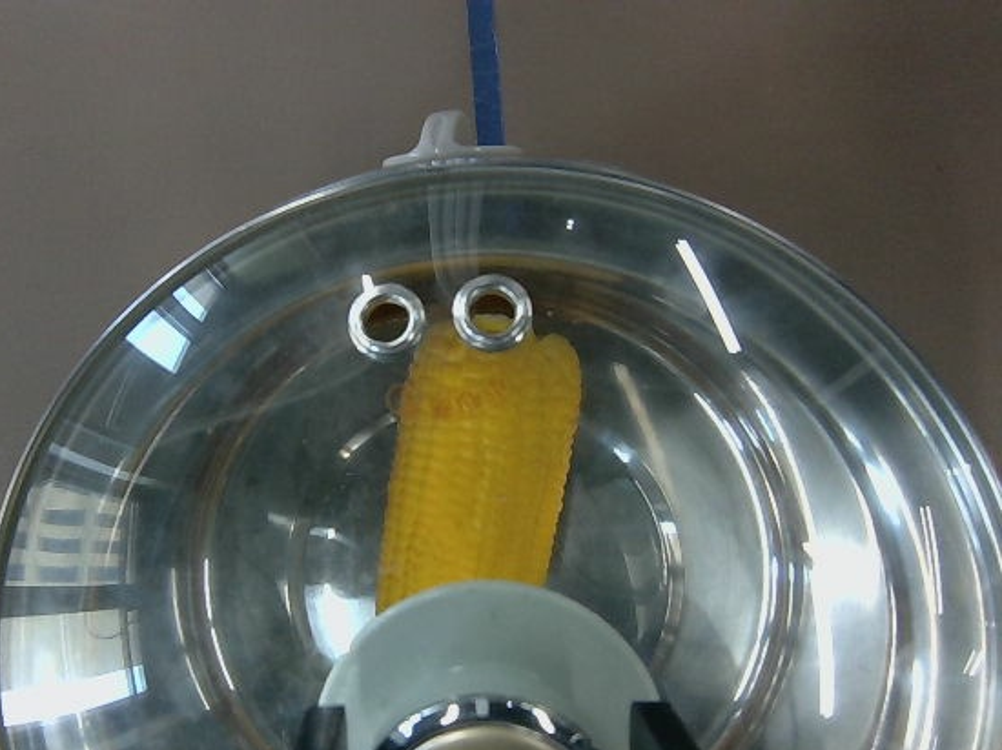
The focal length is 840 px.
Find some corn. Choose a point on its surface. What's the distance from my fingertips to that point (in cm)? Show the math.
Where the fingertips would meet: pixel (487, 747), depth ≈ 16.0 cm
Corn: pixel (485, 417), depth ≈ 22.8 cm
Forward = object depth - fingertip depth = 22.8 - 16.0 = 6.8 cm
Right of the fingertips ≈ 0.4 cm
Down from the fingertips ≈ -6.4 cm
Distance = √(forward² + right² + down²) = √(6.8² + 0.4² + (-6.4)²) = 9.3 cm
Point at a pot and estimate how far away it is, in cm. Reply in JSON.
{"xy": [780, 517], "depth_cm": 25.5}
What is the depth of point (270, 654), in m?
0.28
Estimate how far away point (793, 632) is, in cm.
25.6
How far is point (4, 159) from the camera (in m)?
0.32
